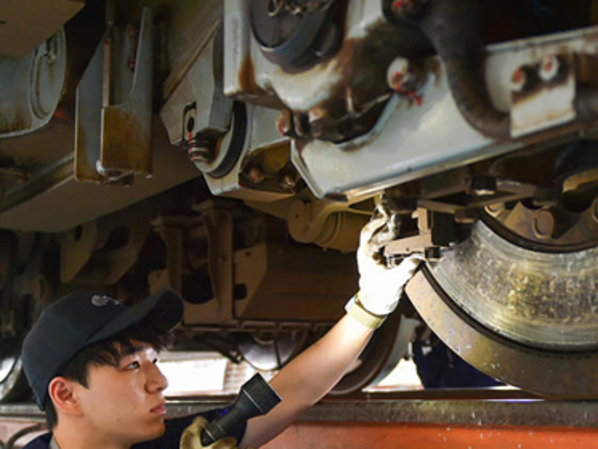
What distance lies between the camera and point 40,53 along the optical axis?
7.71 feet

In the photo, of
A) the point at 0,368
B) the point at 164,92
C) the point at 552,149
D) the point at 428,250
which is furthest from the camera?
the point at 0,368

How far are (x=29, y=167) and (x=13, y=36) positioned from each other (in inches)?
38.7

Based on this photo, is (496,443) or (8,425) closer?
(496,443)

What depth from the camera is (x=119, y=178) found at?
199 cm

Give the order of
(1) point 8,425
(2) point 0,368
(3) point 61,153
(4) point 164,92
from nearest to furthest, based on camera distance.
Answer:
(4) point 164,92 → (3) point 61,153 → (1) point 8,425 → (2) point 0,368

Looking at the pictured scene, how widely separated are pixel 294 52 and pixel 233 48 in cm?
18

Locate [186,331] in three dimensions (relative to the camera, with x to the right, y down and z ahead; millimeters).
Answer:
(-484, 470, 3746)

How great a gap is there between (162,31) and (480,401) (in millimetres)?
1109

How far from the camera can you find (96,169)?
202 cm

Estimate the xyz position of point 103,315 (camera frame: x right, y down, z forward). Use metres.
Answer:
(-0.42, 0.20, 1.89)

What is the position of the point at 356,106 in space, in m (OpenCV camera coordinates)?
(0.08, -0.16, 1.18)

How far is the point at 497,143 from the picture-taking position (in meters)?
1.00

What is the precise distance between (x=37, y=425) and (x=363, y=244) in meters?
1.88

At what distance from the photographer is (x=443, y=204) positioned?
136cm

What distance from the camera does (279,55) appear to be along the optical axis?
48.1 inches

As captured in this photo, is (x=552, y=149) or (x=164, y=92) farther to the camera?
(x=164, y=92)

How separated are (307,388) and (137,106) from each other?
0.75 meters

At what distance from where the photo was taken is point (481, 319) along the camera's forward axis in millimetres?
1649

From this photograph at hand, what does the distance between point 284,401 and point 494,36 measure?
3.53ft

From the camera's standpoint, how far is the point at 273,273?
10.1 feet

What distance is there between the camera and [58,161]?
279 centimetres

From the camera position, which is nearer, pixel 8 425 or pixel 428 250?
pixel 428 250
